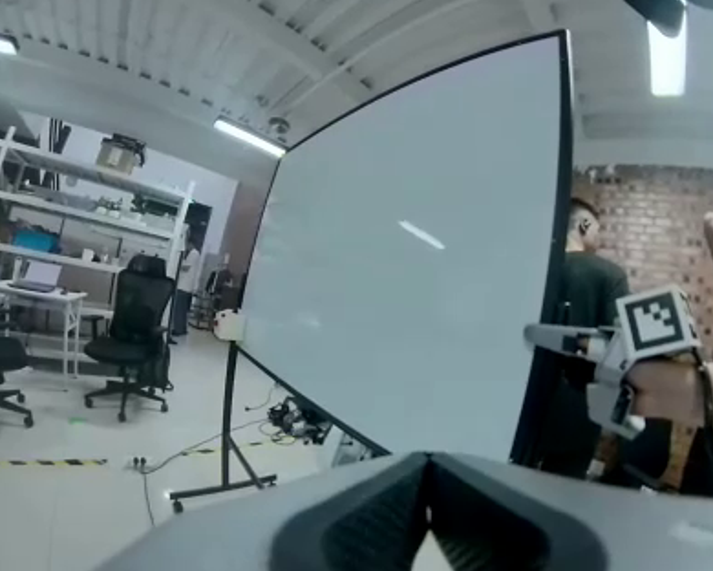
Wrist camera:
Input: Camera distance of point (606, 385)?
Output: About 18.8 centimetres from the camera.
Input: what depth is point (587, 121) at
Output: 130.3 centimetres or so.
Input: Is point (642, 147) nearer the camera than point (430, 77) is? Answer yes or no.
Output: no
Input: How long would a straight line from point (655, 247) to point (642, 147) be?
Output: It comes to 65.6 centimetres.
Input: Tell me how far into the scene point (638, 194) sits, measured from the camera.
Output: It's 103.1 centimetres away.
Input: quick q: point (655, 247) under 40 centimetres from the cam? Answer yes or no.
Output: no
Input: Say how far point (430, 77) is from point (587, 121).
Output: I get 165.0 centimetres.
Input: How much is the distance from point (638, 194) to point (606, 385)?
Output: 166.3 centimetres or so.
